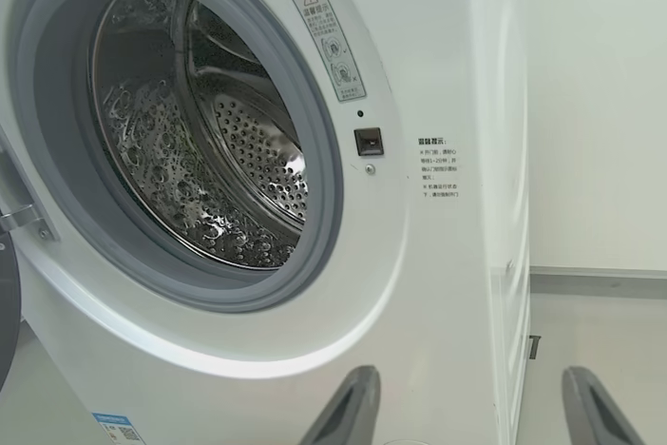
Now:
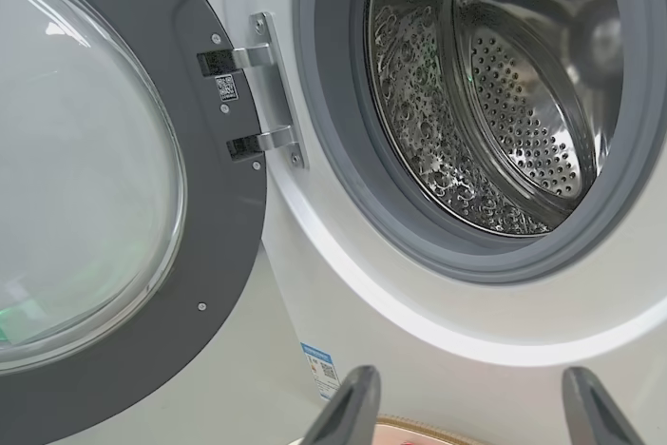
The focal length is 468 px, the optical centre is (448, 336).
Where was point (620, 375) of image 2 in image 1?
[379, 362]
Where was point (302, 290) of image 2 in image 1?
[79, 358]
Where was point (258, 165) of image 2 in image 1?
[3, 246]
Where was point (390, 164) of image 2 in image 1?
[144, 223]
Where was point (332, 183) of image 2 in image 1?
[86, 249]
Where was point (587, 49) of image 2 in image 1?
hidden
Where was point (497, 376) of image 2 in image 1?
[283, 388]
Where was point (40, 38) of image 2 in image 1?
out of view
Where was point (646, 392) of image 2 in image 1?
[393, 366]
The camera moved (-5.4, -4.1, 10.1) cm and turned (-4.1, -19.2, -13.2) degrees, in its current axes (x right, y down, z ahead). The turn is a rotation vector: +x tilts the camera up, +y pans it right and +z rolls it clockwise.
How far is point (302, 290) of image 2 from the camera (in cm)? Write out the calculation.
Same point in image 1: (79, 358)
Lens distortion: too large to triangulate
Depth ~ 57.0 cm
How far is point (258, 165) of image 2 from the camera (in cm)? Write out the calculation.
Same point in image 1: (3, 246)
Lens distortion: too large to triangulate
Depth ~ 43.8 cm
